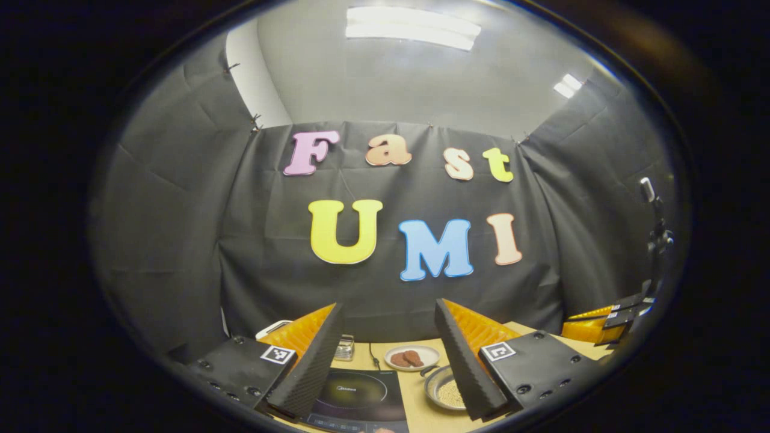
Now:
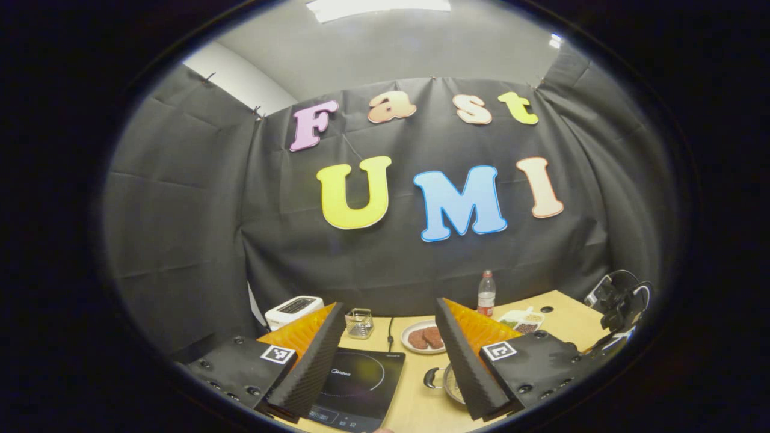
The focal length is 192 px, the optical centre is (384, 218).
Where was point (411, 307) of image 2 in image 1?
[387, 335]
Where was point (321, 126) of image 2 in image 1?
[319, 156]
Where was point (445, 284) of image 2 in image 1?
[417, 316]
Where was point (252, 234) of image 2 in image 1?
[230, 251]
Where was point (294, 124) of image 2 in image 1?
[292, 146]
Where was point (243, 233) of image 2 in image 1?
[221, 247]
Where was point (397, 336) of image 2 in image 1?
[381, 357]
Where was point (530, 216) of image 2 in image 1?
[493, 263]
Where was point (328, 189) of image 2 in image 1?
[319, 222]
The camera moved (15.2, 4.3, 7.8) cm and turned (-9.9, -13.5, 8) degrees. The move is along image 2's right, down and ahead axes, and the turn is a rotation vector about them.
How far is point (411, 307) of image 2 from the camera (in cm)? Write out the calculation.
Match in image 1: (387, 335)
Lens distortion: too large to triangulate
Depth: about 72.1 cm
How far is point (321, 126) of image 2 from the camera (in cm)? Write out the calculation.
Match in image 1: (319, 156)
Lens distortion: too large to triangulate
Depth: about 96.4 cm
